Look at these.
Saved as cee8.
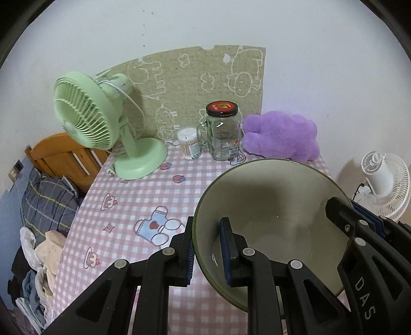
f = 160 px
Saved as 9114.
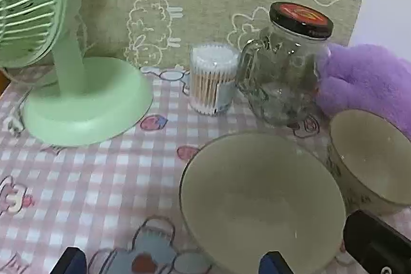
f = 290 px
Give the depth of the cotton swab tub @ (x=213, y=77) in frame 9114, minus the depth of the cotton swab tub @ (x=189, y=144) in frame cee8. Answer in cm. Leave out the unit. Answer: -7.8
